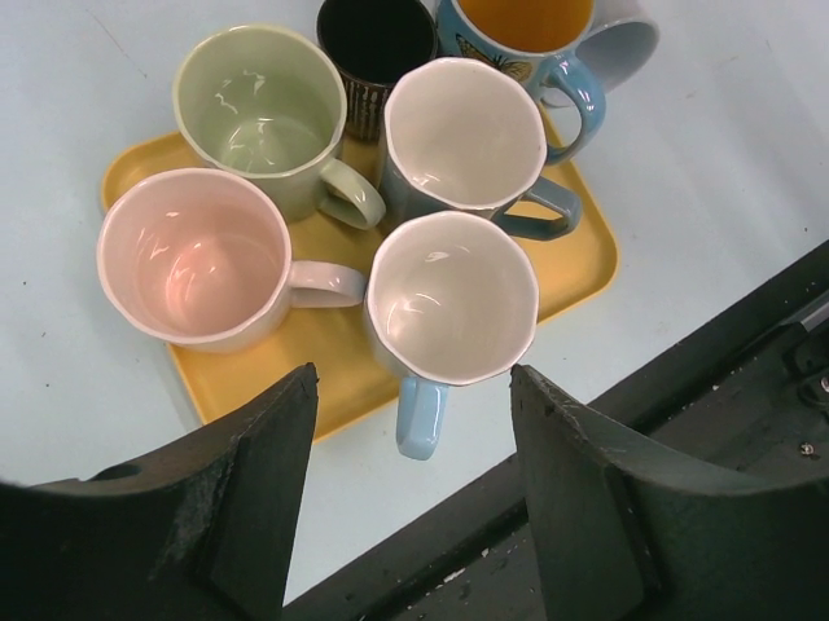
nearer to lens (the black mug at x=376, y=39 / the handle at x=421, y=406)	the handle
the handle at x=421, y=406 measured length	37 millimeters
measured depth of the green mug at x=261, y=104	325 millimeters
